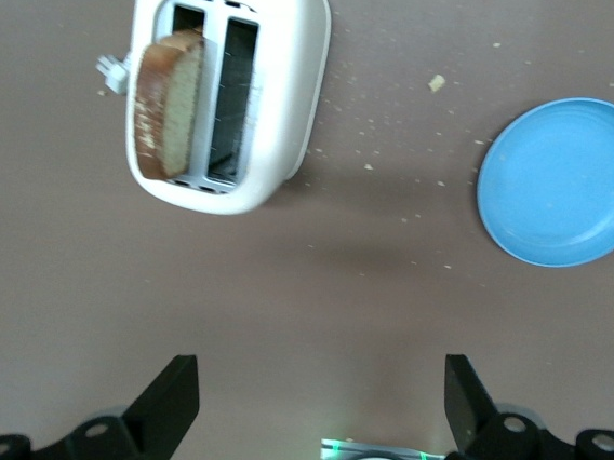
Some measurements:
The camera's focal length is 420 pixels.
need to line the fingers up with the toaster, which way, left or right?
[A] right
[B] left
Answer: [B]
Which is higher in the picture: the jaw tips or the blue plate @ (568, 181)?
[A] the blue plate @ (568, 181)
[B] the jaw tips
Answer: [A]
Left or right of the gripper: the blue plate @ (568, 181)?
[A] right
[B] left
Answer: [A]
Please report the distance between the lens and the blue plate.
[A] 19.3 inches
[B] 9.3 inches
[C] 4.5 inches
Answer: [A]
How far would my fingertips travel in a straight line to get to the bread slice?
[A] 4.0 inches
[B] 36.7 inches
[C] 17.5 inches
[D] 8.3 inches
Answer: [D]
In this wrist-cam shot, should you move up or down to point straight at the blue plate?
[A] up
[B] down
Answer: [A]
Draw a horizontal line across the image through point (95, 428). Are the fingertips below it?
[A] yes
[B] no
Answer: [B]
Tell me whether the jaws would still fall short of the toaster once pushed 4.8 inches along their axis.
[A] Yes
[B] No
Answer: [A]
